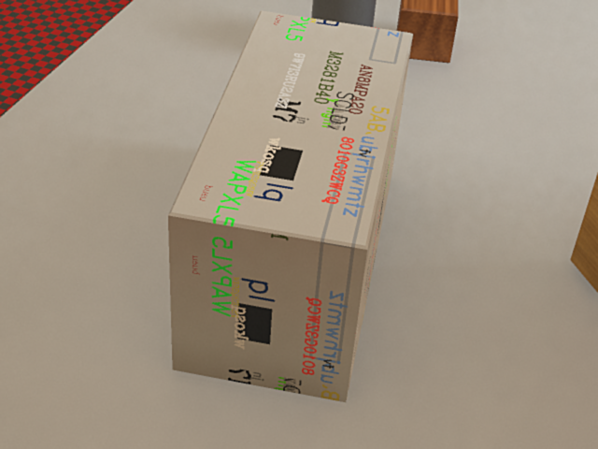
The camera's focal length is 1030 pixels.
(1) What's the z-distance of the box located at <288, 207> from the camera?
Solution: around 12.5 in
(2) Depth of the cube located at <430, 27> from the viewer?
Solution: around 20.2 in
(3) Can you tell how far the surface at <576, 159> is from the camera?
Solution: around 18.4 in
